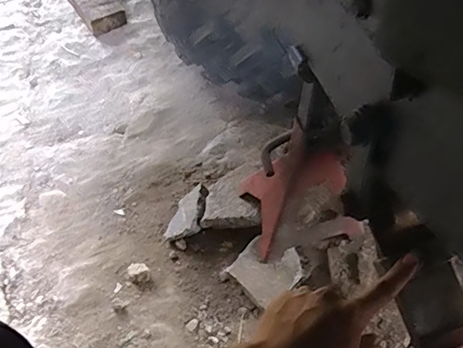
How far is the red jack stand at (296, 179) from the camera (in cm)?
71.0
